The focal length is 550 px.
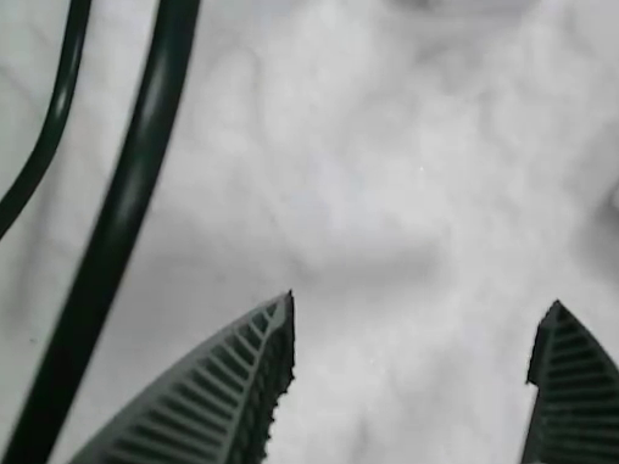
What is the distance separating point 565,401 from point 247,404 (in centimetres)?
5.3

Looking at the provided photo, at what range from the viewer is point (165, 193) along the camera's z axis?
0.144 meters

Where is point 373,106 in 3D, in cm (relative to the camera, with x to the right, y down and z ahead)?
(1.6, -3.1, 13.4)

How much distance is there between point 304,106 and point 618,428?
9.2 cm

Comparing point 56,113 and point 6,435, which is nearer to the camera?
point 56,113

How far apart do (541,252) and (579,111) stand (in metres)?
0.036

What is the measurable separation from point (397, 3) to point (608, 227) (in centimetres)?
7.5

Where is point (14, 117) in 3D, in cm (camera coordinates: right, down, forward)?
(-7.6, -3.0, 14.3)

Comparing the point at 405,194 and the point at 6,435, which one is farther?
the point at 6,435

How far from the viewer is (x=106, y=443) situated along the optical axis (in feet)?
0.275

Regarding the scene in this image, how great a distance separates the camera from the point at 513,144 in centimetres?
13.4

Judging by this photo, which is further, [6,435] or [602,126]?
[6,435]

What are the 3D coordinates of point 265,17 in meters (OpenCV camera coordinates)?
(-0.011, -0.052, 0.132)

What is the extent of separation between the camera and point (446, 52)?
130 mm

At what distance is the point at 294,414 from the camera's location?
0.154 meters

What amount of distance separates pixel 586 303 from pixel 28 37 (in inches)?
6.16

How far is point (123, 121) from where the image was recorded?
141 millimetres

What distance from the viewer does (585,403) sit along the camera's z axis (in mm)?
94

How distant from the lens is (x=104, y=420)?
15.8 centimetres

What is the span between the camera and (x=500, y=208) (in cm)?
13.8

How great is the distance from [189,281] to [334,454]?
62 mm
